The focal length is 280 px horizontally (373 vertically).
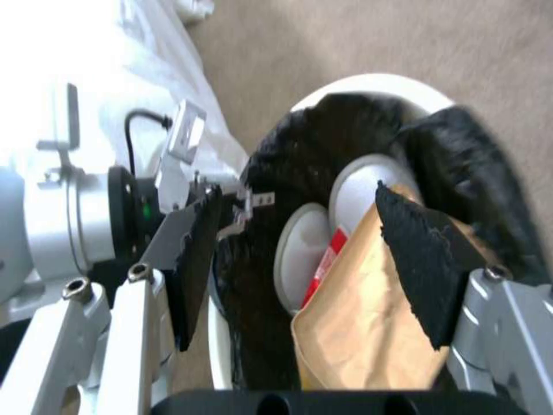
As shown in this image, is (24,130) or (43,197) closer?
(43,197)

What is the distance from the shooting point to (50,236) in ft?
0.787

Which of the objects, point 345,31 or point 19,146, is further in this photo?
point 345,31

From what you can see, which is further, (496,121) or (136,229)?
(496,121)

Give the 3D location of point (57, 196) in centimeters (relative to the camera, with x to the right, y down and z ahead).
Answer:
(-19.4, -0.9, 24.5)

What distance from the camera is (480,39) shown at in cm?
91.0

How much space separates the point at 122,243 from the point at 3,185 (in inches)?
3.73

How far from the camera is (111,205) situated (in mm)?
258

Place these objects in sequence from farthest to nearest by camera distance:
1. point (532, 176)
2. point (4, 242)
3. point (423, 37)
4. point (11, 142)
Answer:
point (423, 37)
point (532, 176)
point (11, 142)
point (4, 242)

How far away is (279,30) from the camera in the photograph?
1.266 meters

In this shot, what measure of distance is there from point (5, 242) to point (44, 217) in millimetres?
28

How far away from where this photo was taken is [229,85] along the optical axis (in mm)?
1198

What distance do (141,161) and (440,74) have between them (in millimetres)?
914

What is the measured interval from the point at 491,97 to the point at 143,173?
933 millimetres

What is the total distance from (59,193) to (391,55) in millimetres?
1043

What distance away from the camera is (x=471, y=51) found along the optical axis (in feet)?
2.951

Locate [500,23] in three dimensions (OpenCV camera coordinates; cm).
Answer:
(73.7, -45.7, 91.3)

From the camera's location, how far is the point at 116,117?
1.357 feet

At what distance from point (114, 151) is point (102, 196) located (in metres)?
0.179

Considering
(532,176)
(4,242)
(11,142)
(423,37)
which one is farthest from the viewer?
(423,37)

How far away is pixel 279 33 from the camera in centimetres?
125.7

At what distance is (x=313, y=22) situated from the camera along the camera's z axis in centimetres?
121.6

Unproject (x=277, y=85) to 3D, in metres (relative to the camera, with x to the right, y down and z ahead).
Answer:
(0.003, -0.369, 1.107)
